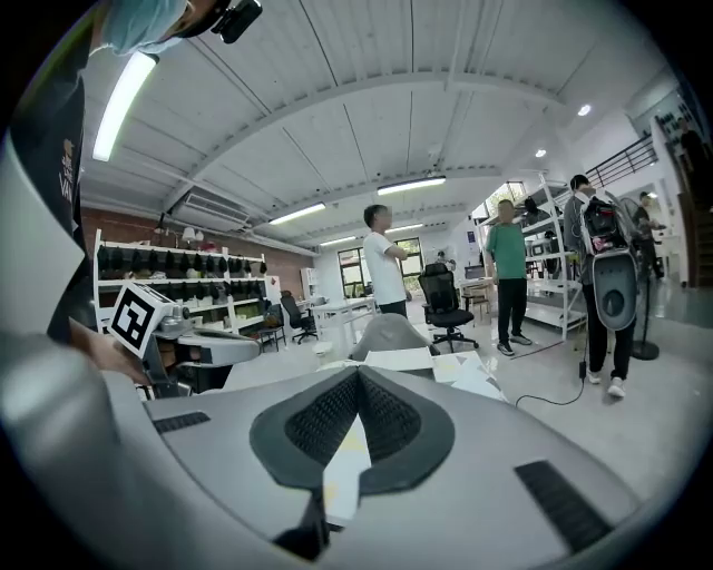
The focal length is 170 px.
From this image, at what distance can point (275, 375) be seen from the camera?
6.600 ft

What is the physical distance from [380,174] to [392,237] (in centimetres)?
237.8

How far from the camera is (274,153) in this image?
1.799 meters

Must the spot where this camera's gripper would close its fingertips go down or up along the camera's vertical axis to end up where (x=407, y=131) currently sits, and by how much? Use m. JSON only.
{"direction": "up", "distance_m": 2.083}

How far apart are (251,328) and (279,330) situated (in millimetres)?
629

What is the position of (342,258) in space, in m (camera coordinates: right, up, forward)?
(-0.476, 0.738, 4.961)

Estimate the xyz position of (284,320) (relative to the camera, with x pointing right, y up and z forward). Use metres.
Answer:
(-1.632, -0.809, 3.498)

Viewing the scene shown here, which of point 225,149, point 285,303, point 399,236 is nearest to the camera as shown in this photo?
point 225,149

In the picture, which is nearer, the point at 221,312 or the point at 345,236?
the point at 221,312

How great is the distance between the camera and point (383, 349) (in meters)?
1.067

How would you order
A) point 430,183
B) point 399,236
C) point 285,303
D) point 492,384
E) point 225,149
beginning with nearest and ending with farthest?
point 492,384, point 225,149, point 430,183, point 285,303, point 399,236

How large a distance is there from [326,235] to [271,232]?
168.5 cm

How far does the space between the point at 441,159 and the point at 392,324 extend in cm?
298.4

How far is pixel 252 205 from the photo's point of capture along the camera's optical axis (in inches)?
112.43

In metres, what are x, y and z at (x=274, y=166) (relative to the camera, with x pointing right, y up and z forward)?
(-1.252, 1.751, 2.060)

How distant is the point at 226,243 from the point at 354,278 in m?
3.474

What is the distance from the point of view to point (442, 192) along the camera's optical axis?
350.5 cm

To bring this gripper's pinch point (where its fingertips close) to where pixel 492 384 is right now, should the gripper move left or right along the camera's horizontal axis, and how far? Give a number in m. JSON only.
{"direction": "right", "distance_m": 0.439}

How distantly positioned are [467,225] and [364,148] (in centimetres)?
458.4

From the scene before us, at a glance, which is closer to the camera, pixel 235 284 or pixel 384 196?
pixel 235 284

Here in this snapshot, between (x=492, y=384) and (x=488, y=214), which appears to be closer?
(x=492, y=384)

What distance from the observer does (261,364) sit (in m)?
2.372

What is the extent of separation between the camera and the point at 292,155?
1.933 m

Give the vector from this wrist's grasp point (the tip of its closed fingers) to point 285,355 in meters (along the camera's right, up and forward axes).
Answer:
(-1.270, -1.217, 2.582)

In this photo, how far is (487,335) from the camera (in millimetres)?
2036

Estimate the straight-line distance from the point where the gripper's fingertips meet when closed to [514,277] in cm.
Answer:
219.1

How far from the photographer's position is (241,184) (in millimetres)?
2209
